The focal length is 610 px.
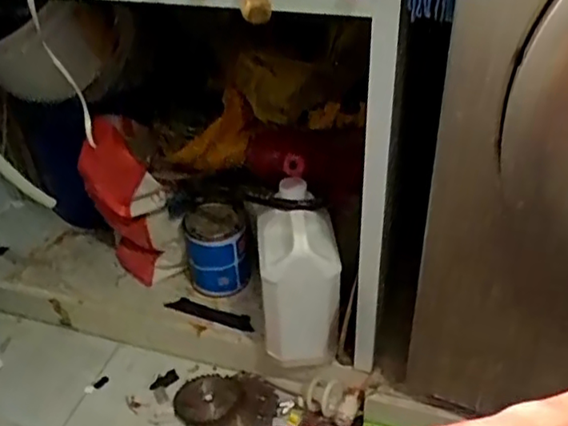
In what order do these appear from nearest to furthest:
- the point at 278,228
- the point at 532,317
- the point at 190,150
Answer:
the point at 532,317 → the point at 278,228 → the point at 190,150

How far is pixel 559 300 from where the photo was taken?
0.592 metres

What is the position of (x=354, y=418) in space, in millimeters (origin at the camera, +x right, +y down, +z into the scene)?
(100, 290, 857)

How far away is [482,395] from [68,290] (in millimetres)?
674

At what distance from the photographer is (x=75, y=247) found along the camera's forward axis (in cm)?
112.1

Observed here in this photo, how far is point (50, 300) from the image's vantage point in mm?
1017

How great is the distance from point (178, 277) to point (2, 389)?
0.316 meters

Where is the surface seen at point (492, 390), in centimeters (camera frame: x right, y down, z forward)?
(25.0, 21.3, 72.8)

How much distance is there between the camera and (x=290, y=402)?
88.2 centimetres

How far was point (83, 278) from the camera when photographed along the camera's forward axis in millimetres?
1048

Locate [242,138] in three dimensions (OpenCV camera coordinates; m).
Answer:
(-0.067, -0.120, 0.979)

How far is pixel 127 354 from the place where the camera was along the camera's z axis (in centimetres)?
97.1

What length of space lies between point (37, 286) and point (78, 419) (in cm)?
26.5

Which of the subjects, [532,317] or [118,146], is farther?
[118,146]

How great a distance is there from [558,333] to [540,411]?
0.373 metres

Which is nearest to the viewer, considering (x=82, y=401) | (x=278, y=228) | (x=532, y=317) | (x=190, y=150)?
(x=532, y=317)

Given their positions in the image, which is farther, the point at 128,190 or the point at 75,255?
the point at 75,255

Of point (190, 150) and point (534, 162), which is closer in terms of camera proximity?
point (534, 162)

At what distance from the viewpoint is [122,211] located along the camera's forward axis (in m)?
0.988

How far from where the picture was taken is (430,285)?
25.56 inches

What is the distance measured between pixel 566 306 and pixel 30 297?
85.4cm

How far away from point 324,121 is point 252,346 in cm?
36.8

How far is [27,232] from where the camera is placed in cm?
115.0
